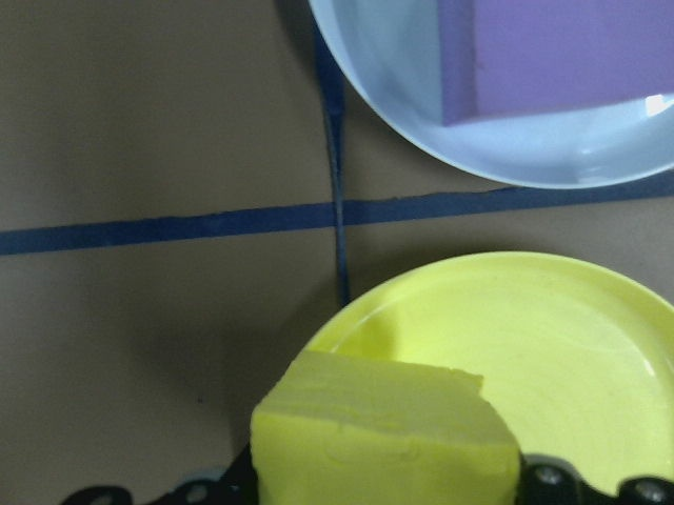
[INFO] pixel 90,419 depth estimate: 22.6 cm
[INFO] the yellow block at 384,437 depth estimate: 11.2 cm
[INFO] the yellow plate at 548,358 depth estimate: 20.7 cm
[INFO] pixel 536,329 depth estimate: 20.5 cm
